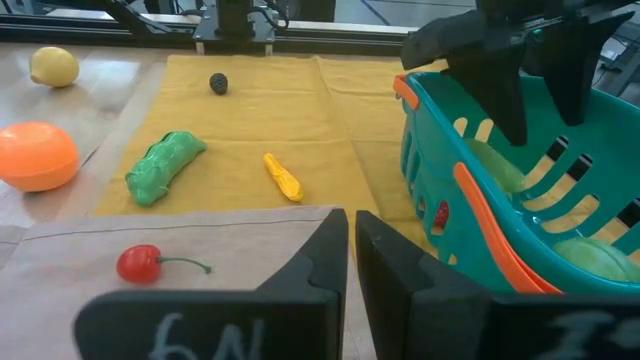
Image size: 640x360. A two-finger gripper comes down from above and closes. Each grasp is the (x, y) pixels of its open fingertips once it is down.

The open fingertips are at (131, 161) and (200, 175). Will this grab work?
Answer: Yes

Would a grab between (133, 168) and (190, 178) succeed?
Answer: Yes

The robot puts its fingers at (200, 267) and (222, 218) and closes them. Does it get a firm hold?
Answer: No

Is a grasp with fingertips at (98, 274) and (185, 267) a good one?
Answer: Yes

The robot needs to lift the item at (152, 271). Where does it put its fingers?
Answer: [[129, 300], [158, 242]]

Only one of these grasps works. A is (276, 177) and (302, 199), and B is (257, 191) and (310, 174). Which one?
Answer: B

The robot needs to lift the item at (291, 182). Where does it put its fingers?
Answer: [[268, 184], [299, 177]]

